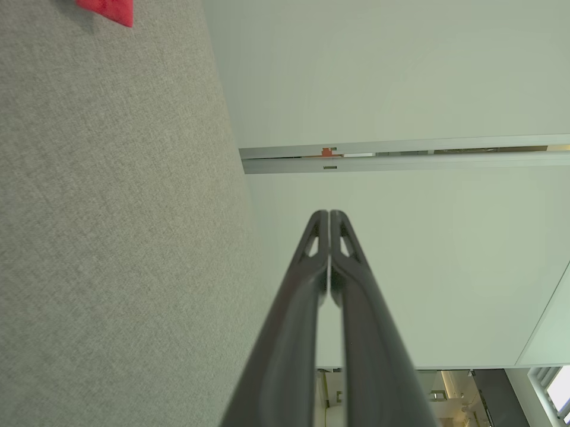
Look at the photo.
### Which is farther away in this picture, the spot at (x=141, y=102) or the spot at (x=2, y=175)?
the spot at (x=141, y=102)

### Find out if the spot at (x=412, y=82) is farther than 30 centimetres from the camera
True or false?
true

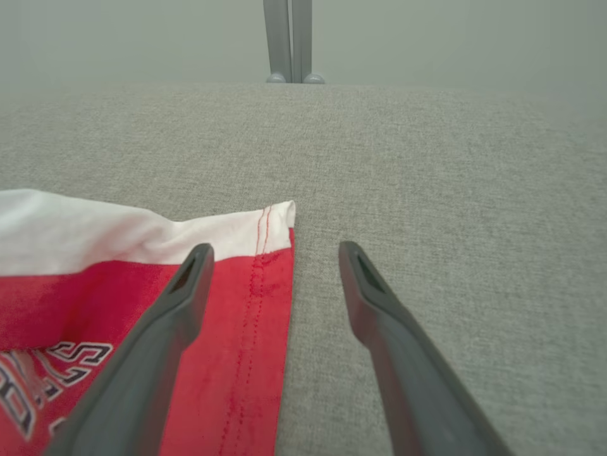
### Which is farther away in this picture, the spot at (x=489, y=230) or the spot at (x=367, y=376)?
the spot at (x=489, y=230)

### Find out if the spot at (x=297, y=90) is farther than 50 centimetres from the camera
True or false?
false

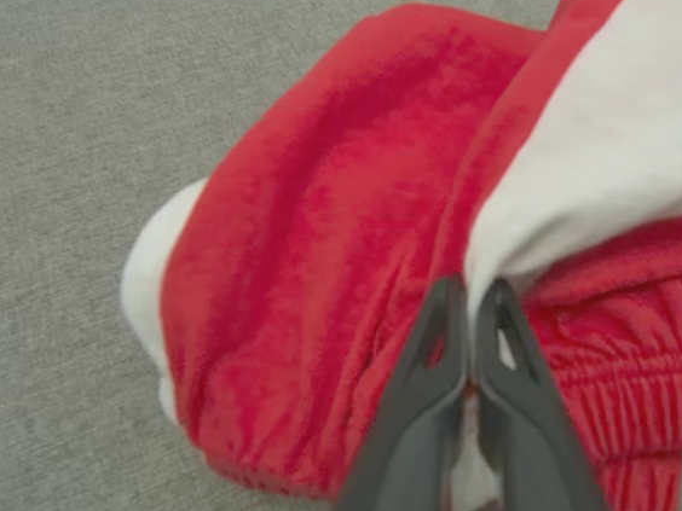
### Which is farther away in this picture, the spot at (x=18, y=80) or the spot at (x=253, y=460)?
the spot at (x=18, y=80)

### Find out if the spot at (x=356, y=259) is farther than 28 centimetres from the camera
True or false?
false

